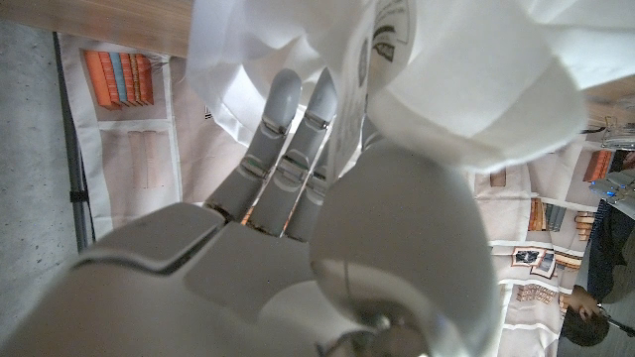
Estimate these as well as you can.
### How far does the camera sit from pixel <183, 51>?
47 centimetres.

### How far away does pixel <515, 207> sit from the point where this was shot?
76 centimetres.

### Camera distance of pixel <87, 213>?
55 centimetres.

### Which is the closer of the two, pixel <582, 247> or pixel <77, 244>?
Pixel <77, 244>.

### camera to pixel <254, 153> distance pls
10 centimetres.

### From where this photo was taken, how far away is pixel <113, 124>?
53 centimetres.

